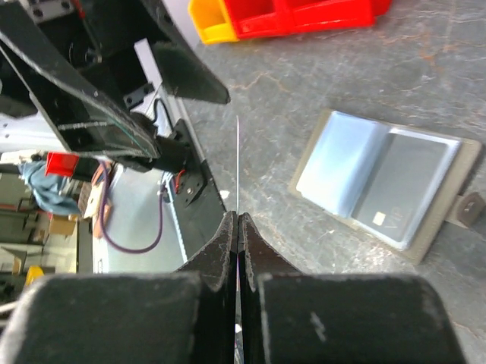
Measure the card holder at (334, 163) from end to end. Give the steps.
Real size ≈ 17.7 cm
Endpoints: (308, 141), (476, 215)
Size in the image = √((476 - 308)² + (215 - 141)²) = 184 px
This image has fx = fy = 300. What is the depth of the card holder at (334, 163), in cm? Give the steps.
Depth = focal length · real size / size in the image = 300 · 17.7 / 184 = 28.9 cm
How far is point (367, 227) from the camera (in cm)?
26.5
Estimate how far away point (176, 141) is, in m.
0.544
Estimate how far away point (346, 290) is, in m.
0.033
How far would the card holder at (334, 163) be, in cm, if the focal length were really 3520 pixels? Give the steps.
Depth = focal length · real size / size in the image = 3520 · 17.7 / 184 = 338.6 cm
